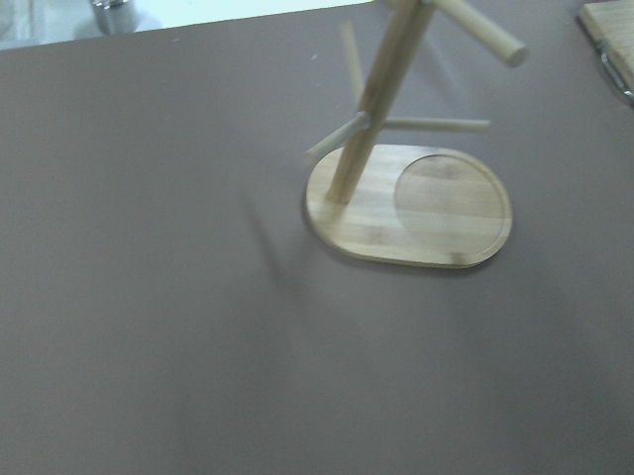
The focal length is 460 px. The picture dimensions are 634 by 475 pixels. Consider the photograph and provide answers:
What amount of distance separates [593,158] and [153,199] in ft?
1.754

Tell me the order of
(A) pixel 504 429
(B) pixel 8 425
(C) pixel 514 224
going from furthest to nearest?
1. (C) pixel 514 224
2. (A) pixel 504 429
3. (B) pixel 8 425

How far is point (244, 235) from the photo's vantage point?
453 mm

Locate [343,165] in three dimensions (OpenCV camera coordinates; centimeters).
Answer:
(2.4, -7.1, 43.6)

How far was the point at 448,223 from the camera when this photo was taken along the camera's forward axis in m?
0.491

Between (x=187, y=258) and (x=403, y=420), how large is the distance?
24.3 centimetres

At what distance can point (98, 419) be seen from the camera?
351 millimetres

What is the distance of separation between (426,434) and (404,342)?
0.081m

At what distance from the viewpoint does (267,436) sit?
370 millimetres

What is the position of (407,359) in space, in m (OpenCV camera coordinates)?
(0.084, 0.111, 0.428)

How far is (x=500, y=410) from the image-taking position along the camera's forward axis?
42.3 centimetres

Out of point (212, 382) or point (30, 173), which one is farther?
point (30, 173)

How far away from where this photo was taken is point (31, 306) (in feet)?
1.256

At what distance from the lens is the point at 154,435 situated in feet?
1.161

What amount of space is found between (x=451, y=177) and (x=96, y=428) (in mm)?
420

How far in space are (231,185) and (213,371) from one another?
0.634 feet

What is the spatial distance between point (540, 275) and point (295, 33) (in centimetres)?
42.4

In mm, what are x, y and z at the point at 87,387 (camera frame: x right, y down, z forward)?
(-180, 115, 360)

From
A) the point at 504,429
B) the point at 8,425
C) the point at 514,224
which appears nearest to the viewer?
the point at 8,425

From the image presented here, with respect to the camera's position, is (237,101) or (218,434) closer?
(218,434)

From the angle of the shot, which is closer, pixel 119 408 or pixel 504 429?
pixel 119 408

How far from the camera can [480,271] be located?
0.486 meters

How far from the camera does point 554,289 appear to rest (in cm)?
49.3
